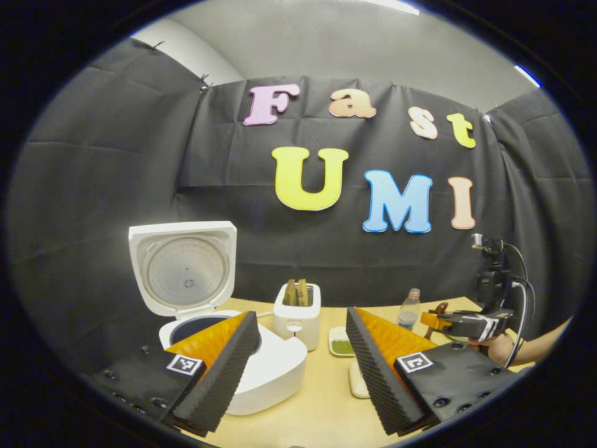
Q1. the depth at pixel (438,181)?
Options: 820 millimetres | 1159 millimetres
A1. 820 millimetres

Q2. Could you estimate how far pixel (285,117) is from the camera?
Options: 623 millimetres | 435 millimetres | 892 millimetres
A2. 892 millimetres

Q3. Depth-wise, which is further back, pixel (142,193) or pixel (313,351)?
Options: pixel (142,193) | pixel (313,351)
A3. pixel (142,193)

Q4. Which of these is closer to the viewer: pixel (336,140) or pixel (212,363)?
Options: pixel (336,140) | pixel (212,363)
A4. pixel (212,363)

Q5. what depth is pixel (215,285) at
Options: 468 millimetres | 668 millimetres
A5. 468 millimetres

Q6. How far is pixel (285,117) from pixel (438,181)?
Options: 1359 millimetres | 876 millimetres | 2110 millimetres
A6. 876 millimetres

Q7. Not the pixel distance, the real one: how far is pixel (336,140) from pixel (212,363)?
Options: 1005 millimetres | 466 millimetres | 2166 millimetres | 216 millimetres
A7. 1005 millimetres

